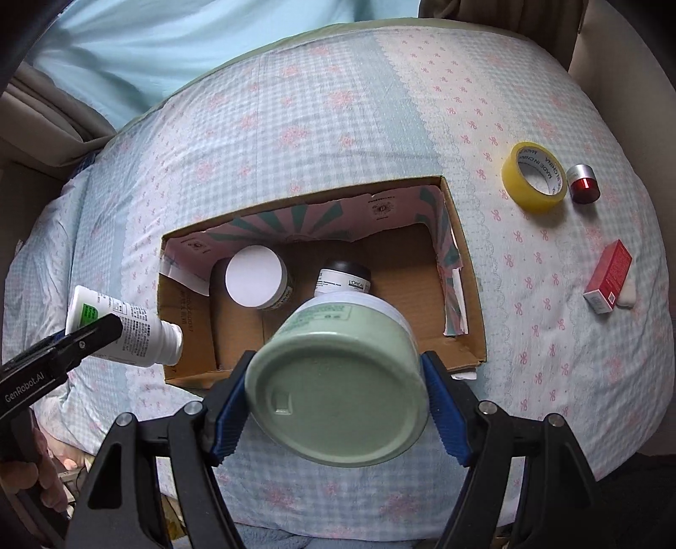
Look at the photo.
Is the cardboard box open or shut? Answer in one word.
Open

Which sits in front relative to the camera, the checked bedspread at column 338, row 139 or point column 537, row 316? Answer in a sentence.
It looks like point column 537, row 316 is nearer.

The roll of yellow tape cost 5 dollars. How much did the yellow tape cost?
The yellow tape cost 5 dollars.

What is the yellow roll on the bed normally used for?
Sticking or sealing things

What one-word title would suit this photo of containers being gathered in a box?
Packing

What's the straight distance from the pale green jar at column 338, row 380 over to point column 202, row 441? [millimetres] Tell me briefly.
Estimated: 49 mm.

